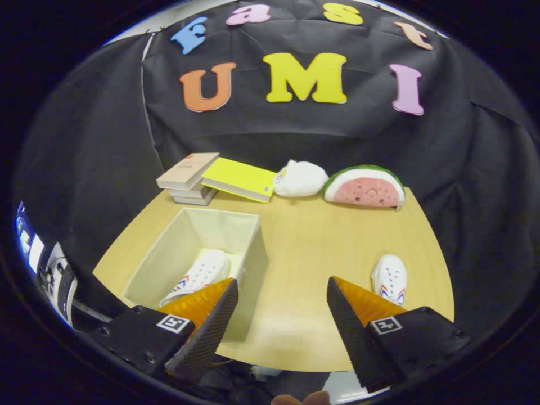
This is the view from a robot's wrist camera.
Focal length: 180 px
distance the spot at pixel (217, 176) and the open storage box located at (252, 264)
[a] 711 mm [b] 430 mm

b

Compare the depth of the open storage box located at (252, 264) and the spot at pixel (217, 176); which is closer to the camera?
[a] the spot at pixel (217, 176) [b] the open storage box located at (252, 264)

b

How far back from the lens is the spot at pixel (364, 157)?
[a] 768 mm [b] 501 mm

a

I'd like to know which is nearer the camera: the spot at pixel (404, 184) or the spot at pixel (191, 234).
[a] the spot at pixel (404, 184) [b] the spot at pixel (191, 234)

b

dist the spot at pixel (356, 193) to the spot at pixel (356, 306)?
[a] 350 mm [b] 541 mm [c] 227 mm

b

I'm trying to figure out how much farther back the spot at pixel (356, 193) is than the spot at pixel (141, 274). Any idea?
[a] 76 mm [b] 304 mm [c] 152 mm

b

